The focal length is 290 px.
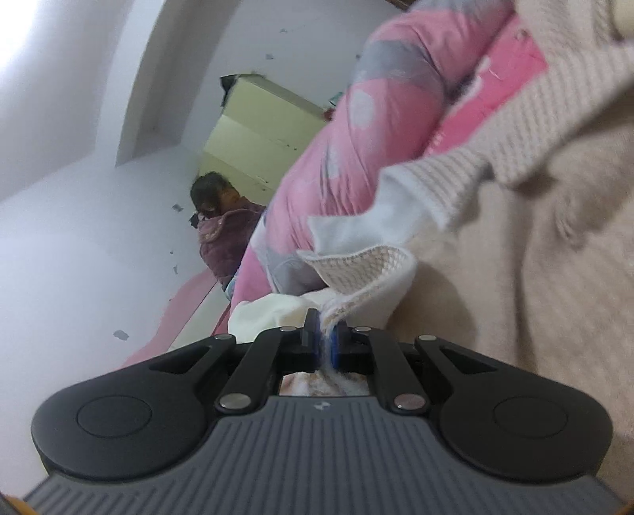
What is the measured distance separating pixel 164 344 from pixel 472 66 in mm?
1873

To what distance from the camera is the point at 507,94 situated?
37.4 centimetres

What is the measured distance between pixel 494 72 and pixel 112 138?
2936 millimetres

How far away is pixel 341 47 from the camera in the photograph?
2.065 meters

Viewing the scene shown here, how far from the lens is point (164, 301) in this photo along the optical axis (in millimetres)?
1733

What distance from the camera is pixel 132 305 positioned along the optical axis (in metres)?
1.586

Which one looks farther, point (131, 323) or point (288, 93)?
point (288, 93)

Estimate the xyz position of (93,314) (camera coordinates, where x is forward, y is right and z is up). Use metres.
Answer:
(1.378, -1.404, -0.374)

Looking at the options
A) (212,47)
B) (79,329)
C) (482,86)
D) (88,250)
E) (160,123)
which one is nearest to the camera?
(482,86)

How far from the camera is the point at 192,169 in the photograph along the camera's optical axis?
2.848m

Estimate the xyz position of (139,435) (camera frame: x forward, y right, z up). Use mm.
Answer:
(42, -36, -36)

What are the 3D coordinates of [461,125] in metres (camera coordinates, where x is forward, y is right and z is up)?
(0.520, 0.286, 0.264)

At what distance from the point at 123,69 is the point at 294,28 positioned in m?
1.523

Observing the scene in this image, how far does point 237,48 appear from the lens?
2.191 m

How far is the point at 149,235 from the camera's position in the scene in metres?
2.029

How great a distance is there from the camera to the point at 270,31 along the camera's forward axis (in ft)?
6.779

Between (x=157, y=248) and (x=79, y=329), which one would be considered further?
(x=157, y=248)

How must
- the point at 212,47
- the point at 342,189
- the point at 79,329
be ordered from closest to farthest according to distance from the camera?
the point at 342,189 < the point at 79,329 < the point at 212,47

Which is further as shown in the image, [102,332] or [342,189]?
[102,332]

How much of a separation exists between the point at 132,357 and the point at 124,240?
3.124 ft

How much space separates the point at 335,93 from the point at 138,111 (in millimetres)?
1857

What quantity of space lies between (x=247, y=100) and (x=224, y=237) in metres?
1.540

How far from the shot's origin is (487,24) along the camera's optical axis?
51.3cm
